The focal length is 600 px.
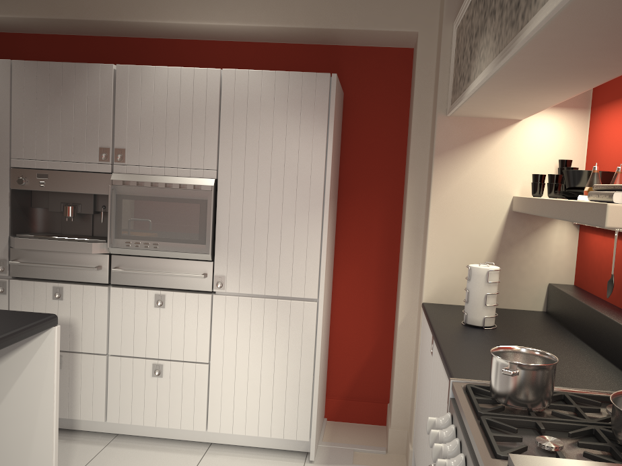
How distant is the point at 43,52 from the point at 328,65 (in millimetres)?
2023

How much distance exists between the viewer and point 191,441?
375 centimetres

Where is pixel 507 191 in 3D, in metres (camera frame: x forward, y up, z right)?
(3.30, 0.23, 1.09)

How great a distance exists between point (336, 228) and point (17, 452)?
7.59 feet

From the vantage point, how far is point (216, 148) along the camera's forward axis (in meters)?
3.43

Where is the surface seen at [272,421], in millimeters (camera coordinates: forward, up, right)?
(3523, -1112, -228)

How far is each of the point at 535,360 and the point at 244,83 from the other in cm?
223

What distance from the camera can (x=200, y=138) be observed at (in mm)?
3435

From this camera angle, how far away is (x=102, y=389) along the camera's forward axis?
3.62 metres

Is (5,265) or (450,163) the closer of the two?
(450,163)

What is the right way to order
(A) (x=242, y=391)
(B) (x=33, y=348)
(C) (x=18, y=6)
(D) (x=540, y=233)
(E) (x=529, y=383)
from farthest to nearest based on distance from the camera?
1. (C) (x=18, y=6)
2. (A) (x=242, y=391)
3. (D) (x=540, y=233)
4. (B) (x=33, y=348)
5. (E) (x=529, y=383)

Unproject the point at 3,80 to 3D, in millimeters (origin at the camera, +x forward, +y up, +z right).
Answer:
(3538, 894, -1802)

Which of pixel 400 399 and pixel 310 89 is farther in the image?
pixel 400 399

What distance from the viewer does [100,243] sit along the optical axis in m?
3.52

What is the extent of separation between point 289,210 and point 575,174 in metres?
1.52

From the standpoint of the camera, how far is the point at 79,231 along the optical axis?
377cm

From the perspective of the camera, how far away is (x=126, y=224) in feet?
11.5

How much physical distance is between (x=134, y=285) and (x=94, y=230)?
0.51 metres

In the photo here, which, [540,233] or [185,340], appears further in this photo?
[185,340]

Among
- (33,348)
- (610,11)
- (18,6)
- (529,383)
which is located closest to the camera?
(610,11)

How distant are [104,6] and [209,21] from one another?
0.67 metres

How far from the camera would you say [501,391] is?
5.87ft

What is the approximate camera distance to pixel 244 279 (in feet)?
11.4
